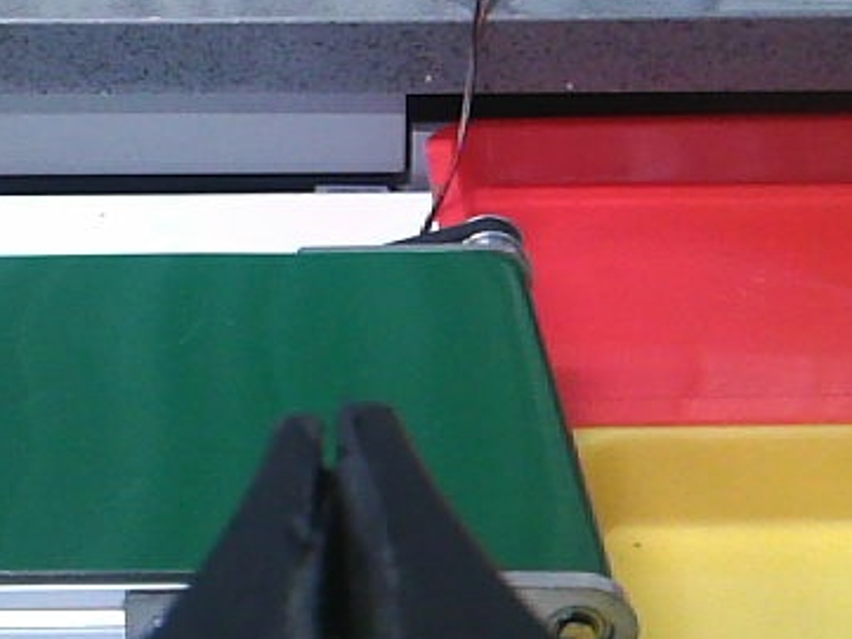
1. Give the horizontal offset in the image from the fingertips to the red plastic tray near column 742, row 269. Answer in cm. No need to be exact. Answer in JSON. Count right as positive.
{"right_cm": 18}
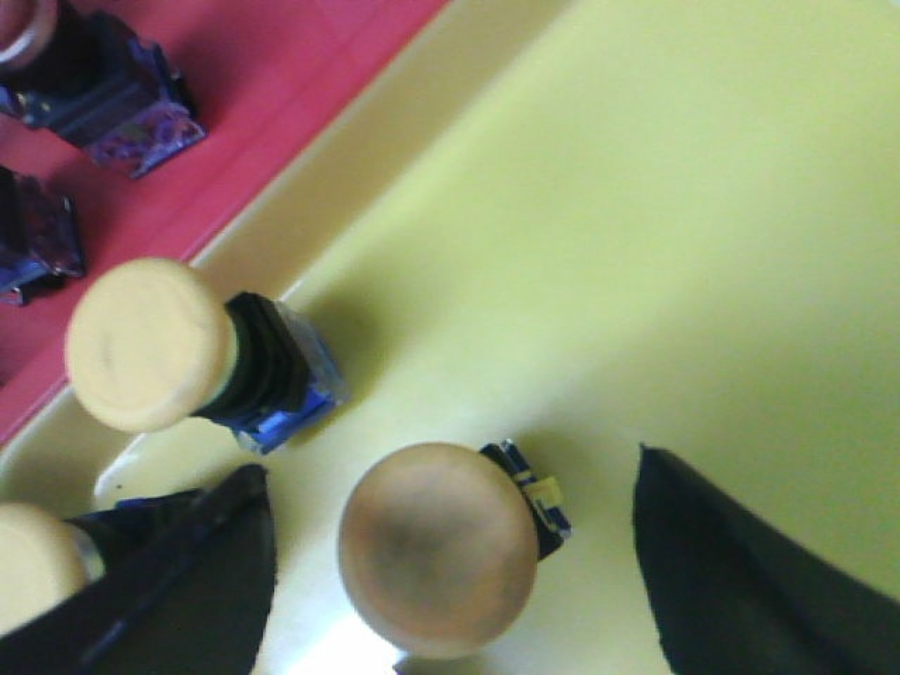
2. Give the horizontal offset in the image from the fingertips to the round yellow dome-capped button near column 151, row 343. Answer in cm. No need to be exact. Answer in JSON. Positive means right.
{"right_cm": -7}
